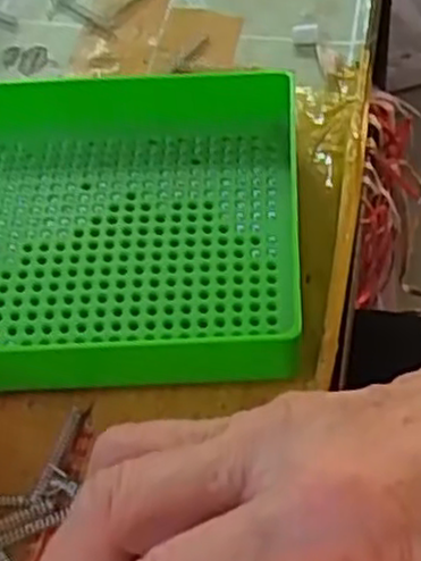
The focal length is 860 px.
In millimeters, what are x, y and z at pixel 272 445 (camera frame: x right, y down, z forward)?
(14, 37, 193)

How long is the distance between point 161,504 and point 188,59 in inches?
12.21

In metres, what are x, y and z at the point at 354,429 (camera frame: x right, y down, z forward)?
(0.033, 0.034, 0.191)

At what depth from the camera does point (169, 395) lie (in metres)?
0.341

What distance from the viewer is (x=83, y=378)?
0.334m

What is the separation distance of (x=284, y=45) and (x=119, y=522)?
0.329 metres

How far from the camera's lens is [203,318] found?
1.149 ft

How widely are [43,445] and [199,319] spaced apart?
0.077 m

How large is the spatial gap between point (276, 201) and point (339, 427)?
20.5 centimetres

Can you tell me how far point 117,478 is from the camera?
20.3 cm

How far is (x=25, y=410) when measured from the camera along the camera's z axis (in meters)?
0.348

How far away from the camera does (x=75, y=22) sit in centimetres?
48.6

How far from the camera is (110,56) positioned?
1.535 feet

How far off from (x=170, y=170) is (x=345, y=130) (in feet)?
0.285

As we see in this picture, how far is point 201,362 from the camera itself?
323mm

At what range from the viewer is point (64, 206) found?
394 mm

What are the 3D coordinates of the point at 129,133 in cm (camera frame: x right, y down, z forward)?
(-3.7, -6.8, 41.3)

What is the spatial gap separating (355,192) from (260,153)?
0.050 meters
